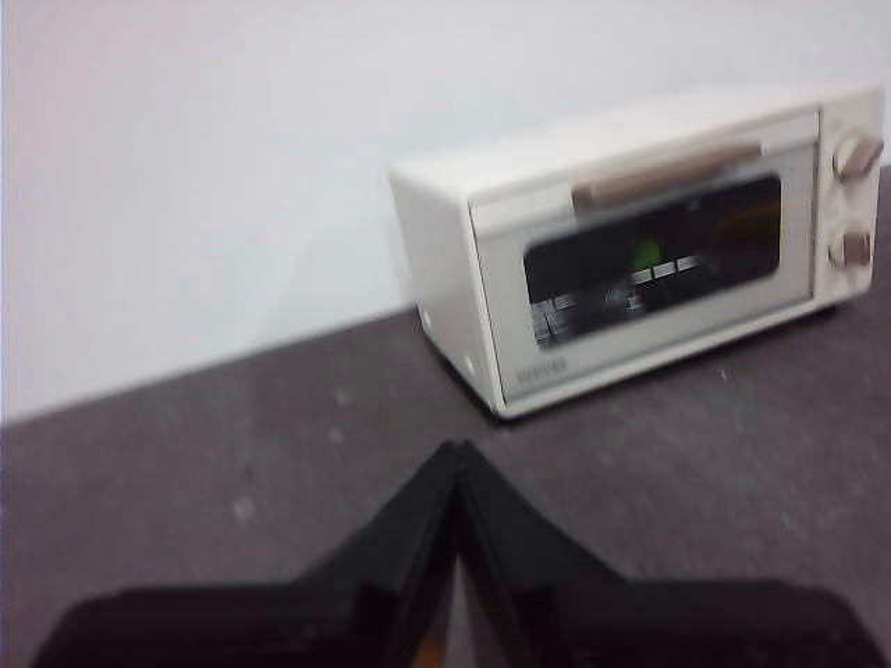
- How much space is there between your fingertips and the oven at x=641, y=251 (metres)?
- 0.39 meters from the fingertips.
